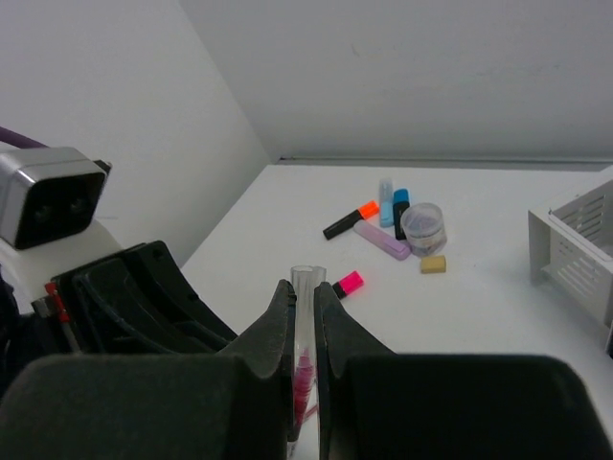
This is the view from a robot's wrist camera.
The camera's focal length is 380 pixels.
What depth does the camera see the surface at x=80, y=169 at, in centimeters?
18.0 cm
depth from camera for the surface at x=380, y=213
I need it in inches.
25.3 in
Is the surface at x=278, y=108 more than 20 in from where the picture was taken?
yes
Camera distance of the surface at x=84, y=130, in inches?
27.7 in
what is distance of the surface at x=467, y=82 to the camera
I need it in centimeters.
61.8 cm
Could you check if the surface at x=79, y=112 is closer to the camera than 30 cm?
no
